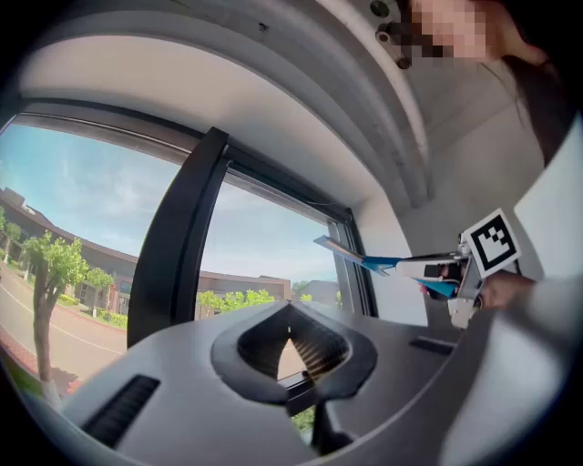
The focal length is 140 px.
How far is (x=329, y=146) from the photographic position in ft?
1.736

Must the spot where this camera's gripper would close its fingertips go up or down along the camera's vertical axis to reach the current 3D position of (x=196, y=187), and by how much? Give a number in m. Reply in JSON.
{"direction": "up", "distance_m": 0.166}

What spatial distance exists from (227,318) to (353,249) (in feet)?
2.645

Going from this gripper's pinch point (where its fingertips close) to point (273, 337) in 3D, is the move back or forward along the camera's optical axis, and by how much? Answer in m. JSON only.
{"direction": "back", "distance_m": 0.030}

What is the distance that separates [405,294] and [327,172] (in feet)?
2.447

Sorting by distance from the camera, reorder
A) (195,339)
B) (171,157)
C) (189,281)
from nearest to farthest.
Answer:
(195,339) → (189,281) → (171,157)

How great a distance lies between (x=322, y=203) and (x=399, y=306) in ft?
2.225

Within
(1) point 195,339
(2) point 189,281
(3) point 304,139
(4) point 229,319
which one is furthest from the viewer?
(3) point 304,139

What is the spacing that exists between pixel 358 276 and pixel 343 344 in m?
0.755

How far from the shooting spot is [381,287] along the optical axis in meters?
0.639

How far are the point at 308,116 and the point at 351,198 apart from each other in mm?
590

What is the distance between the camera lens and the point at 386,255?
2.160 ft

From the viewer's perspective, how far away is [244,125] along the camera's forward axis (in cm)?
43.1

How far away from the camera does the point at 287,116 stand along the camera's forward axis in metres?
0.413

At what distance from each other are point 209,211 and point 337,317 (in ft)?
1.162

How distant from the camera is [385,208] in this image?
2.337ft

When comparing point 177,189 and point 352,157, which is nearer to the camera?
point 177,189

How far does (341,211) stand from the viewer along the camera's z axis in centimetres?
80.3

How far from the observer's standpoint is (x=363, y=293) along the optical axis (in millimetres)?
647

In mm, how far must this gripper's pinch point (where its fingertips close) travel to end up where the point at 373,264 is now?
203

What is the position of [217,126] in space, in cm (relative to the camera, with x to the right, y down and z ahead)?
(-28.5, -41.8, 41.6)

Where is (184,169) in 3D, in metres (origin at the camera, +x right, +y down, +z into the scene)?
(-0.266, -0.161, 0.275)

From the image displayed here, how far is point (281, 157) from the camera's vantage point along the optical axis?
0.582 meters

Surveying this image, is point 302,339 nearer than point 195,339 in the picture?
No

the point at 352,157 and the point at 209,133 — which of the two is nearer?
the point at 209,133

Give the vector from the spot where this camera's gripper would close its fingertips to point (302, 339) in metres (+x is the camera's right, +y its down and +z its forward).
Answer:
(0.001, 0.022, -0.026)

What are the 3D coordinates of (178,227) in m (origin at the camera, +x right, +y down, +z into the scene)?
(-0.220, -0.013, 0.226)
